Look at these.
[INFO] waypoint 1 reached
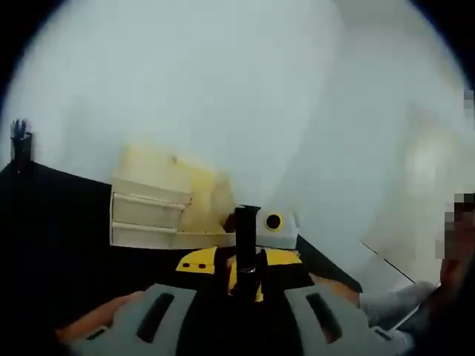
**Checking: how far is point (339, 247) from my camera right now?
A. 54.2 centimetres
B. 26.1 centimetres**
A. 54.2 centimetres

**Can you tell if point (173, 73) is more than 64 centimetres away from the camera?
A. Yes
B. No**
B. No

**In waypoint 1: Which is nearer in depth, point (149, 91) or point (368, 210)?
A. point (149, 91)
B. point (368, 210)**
A. point (149, 91)

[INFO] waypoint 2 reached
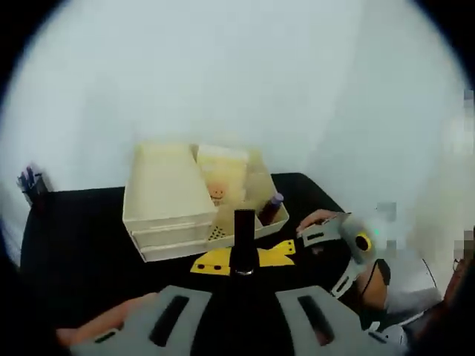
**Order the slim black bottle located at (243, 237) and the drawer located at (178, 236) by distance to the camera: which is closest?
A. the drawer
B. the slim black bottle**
B. the slim black bottle

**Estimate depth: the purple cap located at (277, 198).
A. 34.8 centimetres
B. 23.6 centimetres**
A. 34.8 centimetres

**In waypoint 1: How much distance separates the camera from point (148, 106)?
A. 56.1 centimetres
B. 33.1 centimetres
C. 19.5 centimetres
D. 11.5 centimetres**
B. 33.1 centimetres

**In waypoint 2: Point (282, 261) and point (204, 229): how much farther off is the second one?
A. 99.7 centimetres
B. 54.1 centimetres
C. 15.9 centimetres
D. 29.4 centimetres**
C. 15.9 centimetres

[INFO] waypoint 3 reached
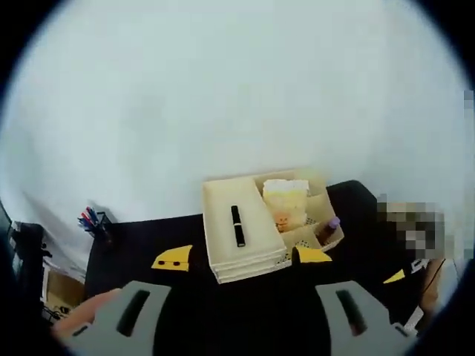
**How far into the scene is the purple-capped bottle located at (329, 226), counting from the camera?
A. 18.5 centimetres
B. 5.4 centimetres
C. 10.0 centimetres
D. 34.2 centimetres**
D. 34.2 centimetres

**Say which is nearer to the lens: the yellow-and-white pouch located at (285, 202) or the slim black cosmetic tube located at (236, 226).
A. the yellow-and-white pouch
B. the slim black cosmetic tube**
B. the slim black cosmetic tube

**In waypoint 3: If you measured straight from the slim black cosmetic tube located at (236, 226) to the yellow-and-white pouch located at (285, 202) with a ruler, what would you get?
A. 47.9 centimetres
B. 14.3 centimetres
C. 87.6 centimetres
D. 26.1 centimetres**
B. 14.3 centimetres

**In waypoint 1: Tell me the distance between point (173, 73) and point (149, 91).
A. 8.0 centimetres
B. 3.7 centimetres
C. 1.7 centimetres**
A. 8.0 centimetres

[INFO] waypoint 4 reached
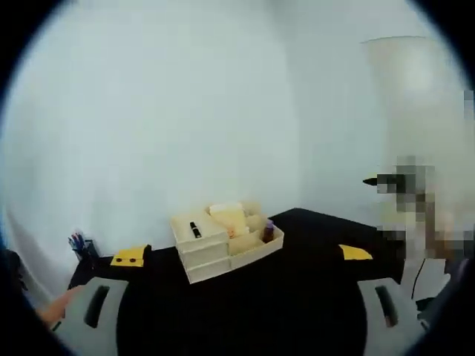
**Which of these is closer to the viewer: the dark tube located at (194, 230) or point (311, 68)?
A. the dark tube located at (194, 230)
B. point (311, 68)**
A. the dark tube located at (194, 230)

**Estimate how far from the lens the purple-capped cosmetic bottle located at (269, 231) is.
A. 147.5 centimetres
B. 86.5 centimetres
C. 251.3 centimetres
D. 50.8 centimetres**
D. 50.8 centimetres

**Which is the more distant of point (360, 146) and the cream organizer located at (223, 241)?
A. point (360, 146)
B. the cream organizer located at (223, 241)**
A. point (360, 146)

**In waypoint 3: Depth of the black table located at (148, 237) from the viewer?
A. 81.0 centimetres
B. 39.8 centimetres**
B. 39.8 centimetres

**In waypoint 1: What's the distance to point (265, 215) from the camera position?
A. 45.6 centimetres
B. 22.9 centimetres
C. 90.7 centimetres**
B. 22.9 centimetres

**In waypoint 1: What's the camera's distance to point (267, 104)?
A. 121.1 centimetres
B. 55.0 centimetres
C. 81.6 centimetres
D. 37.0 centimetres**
B. 55.0 centimetres

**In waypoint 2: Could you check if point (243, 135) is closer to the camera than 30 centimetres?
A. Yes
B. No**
B. No

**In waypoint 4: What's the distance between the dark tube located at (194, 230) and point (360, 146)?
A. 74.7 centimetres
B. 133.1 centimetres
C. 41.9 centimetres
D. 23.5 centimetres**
A. 74.7 centimetres

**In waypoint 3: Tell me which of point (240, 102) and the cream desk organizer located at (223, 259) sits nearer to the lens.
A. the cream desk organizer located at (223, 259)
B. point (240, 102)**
A. the cream desk organizer located at (223, 259)

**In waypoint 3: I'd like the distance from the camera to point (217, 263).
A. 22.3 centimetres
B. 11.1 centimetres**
A. 22.3 centimetres

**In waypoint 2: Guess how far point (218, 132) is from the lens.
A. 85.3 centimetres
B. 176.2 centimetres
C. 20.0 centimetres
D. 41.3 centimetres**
D. 41.3 centimetres

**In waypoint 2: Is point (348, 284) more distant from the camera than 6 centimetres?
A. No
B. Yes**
B. Yes

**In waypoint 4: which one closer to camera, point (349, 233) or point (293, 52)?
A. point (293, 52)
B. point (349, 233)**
B. point (349, 233)

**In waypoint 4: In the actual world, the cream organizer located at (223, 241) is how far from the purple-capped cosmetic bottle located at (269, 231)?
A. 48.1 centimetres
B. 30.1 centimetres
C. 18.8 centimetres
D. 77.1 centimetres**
C. 18.8 centimetres

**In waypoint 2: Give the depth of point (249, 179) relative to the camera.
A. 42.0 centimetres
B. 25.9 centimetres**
A. 42.0 centimetres

